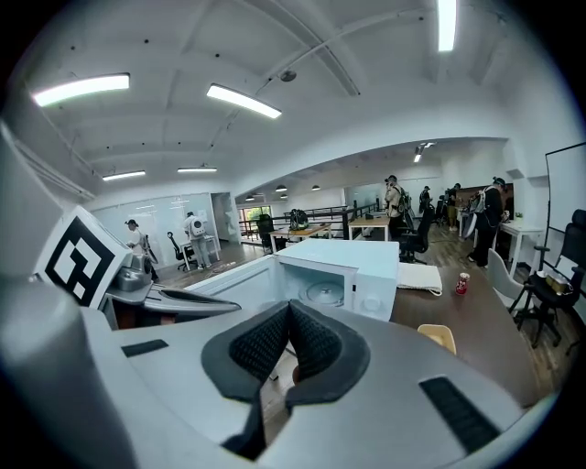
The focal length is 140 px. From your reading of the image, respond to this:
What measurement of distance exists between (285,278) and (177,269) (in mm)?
4509

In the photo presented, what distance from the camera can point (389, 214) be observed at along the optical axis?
258.3 centimetres

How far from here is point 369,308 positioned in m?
0.287

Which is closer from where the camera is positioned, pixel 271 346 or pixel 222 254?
pixel 271 346

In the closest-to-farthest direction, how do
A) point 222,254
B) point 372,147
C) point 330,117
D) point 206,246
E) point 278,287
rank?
point 278,287, point 372,147, point 330,117, point 206,246, point 222,254

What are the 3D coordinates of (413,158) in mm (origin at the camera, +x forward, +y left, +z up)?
(3437, -4055, 2414)

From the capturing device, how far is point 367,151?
7.465 feet

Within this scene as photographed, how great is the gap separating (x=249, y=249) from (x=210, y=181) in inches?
120.84

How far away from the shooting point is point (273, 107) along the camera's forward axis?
5.572 feet

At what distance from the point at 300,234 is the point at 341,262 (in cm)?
194.9

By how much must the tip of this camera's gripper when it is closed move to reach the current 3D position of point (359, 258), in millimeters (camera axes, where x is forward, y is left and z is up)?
(290, -213, -33)

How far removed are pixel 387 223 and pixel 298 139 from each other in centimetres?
277.0

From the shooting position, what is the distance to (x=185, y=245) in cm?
339.0

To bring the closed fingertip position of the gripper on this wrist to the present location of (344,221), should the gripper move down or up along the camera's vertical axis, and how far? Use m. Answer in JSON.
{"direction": "up", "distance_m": 0.255}

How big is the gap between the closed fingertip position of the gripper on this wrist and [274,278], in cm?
47.1

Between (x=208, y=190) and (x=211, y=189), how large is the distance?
0.133m

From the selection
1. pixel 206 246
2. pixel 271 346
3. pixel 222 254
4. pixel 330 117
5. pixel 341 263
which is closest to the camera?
pixel 271 346

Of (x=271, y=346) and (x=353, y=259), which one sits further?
(x=353, y=259)

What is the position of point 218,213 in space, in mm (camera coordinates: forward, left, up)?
(5509, 3183, 730)

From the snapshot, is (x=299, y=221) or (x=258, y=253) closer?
(x=299, y=221)

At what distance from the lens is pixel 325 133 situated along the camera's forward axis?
2.600 m

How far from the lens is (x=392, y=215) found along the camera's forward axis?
8.272ft

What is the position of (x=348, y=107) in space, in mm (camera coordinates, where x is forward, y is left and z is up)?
(2130, -1132, 2496)

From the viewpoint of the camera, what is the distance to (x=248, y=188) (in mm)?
4678

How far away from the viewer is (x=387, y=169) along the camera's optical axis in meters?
4.093

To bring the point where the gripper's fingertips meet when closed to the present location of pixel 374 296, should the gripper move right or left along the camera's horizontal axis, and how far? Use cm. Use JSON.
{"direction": "right", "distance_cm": 20.7}

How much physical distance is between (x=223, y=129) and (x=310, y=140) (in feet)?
7.514
